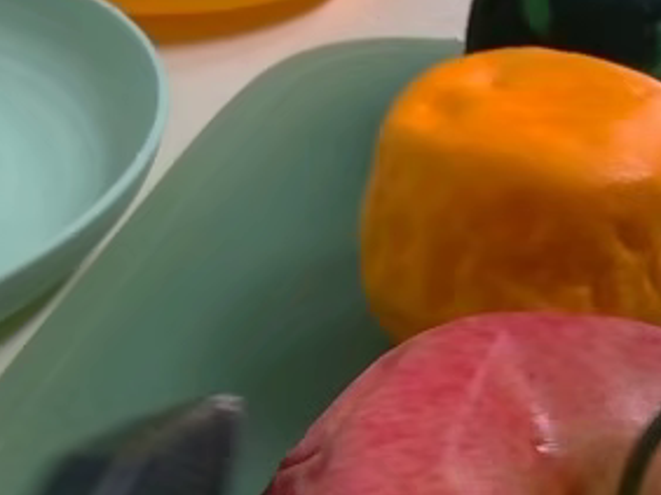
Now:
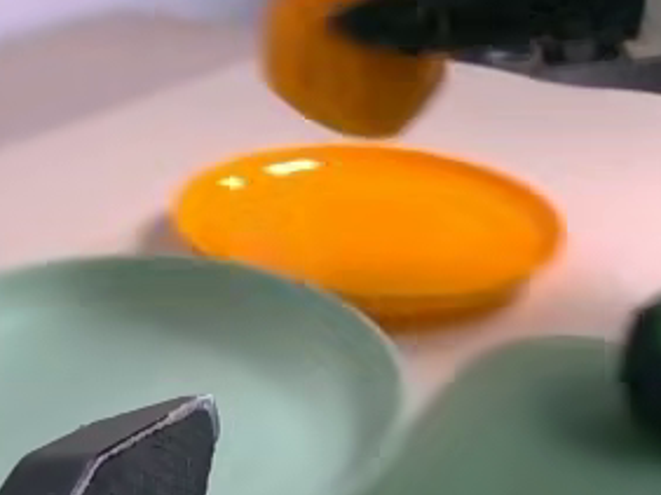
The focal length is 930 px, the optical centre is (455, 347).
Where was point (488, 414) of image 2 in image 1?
[293, 127]
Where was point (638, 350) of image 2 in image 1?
[488, 20]
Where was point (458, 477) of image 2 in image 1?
[253, 208]
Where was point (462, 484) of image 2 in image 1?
[260, 216]
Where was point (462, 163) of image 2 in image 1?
out of view
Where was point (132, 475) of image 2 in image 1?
on the gripper
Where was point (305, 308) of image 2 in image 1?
out of view
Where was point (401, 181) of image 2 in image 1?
out of view
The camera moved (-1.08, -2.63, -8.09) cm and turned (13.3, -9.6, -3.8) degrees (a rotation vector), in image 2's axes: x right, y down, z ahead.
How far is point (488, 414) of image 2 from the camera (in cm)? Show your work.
Match in image 1: (293, 127)
Lens distortion: small
Corrected for the turn = (293, 127) rotated by (-13.3, 9.6, 3.8) degrees = (460, 344)
Parallax in y = 344 − 414 = -70 px
Pixels from centre = 344 − 347 = -3 px
Depth = (focal length × move down − pixels from centre × move ahead) ÷ parallax = (930 × (-2.63) − (-3) × (-8.09)) ÷ (-70) = (-2445.9 − 24.27) ÷ (-70) = -2470.17 ÷ (-70) = 35.3 cm
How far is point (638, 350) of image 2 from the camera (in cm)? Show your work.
Match in image 1: (488, 20)
Lens distortion: small
Corrected for the turn = (488, 20) rotated by (-13.3, 9.6, 3.8) degrees = (655, 252)
Parallax in y = 252 − 350 = -98 px
Pixels from centre = 252 − 347 = -95 px
Depth = (focal length × move down − pixels from centre × move ahead) ÷ parallax = (930 × (-2.63) − (-95) × (-8.09)) ÷ (-98) = (-2445.9 − 768.55) ÷ (-98) = -3214.45 ÷ (-98) = 32.8 cm
